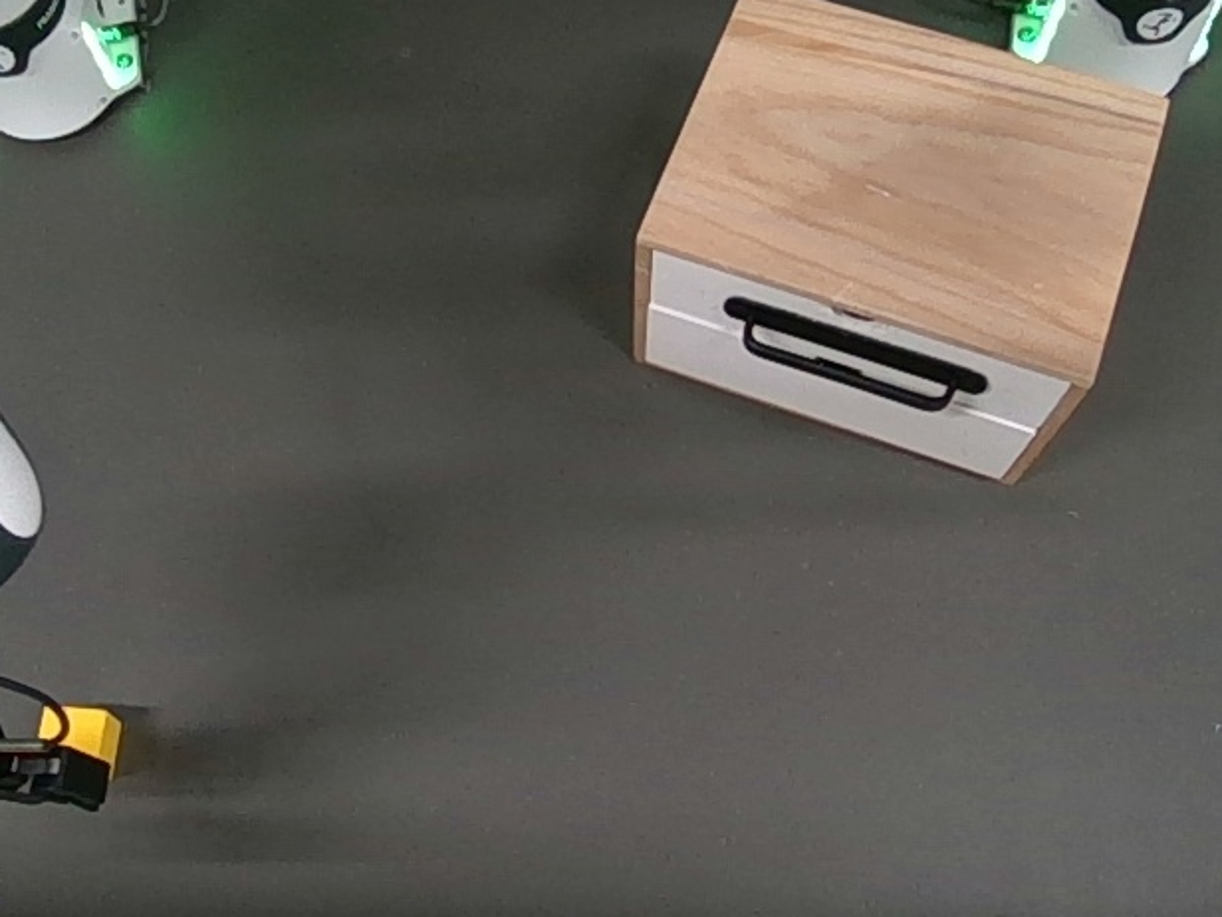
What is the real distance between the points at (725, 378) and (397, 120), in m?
0.424
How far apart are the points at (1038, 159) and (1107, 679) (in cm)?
41.3
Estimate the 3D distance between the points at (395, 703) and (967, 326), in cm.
53.3
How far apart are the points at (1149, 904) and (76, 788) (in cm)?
77.9
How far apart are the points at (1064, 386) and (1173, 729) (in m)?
0.308
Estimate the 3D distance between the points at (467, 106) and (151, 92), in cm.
31.6
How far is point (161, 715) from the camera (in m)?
1.065
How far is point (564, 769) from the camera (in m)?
1.036
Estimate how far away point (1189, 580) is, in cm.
106.4
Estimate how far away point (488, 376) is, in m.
1.159
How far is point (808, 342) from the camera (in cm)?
99.2
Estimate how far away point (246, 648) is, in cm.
108.4
